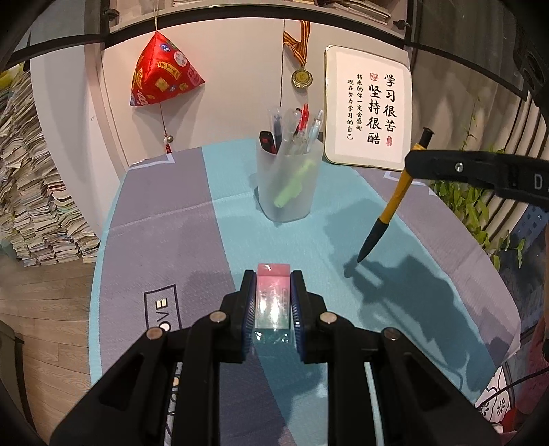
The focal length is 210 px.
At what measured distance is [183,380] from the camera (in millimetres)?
43

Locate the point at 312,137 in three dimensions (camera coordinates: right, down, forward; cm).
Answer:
(4.1, -9.6, 21.8)

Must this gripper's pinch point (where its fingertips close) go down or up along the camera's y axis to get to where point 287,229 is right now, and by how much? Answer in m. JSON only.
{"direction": "up", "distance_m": 0.028}

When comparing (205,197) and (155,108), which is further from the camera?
(155,108)

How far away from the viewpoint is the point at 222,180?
0.322 meters

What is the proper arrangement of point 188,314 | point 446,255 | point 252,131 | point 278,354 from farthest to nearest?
point 252,131 → point 446,255 → point 188,314 → point 278,354

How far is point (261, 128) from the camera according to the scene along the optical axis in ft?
2.049

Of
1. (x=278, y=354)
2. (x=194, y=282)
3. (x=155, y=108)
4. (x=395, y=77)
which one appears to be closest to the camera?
(x=278, y=354)

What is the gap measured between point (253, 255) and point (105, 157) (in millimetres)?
569

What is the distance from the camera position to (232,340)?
69 mm

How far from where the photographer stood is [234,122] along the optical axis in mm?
584

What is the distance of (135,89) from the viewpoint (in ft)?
1.112

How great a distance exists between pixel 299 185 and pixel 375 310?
157 millimetres

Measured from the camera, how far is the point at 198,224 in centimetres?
25.6

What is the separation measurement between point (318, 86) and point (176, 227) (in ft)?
1.981

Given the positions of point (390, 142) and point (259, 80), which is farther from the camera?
point (259, 80)

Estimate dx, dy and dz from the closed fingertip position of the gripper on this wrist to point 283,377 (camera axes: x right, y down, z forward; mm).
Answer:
(7, 94, 11)

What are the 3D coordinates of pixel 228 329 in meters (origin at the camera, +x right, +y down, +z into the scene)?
(-0.019, 0.041, 0.073)

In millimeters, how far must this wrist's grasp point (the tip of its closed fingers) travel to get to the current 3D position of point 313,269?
99

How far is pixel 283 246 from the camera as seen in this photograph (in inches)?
9.43

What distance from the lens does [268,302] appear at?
0.110 meters

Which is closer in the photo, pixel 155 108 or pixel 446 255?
pixel 446 255

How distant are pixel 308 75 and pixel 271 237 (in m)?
0.544

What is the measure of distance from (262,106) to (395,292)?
599mm

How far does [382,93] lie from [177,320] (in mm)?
477

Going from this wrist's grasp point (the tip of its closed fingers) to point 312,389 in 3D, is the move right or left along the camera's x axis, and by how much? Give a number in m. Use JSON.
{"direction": "right", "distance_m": 0.031}

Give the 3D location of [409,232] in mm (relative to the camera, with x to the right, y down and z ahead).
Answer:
(194, 13, 260)
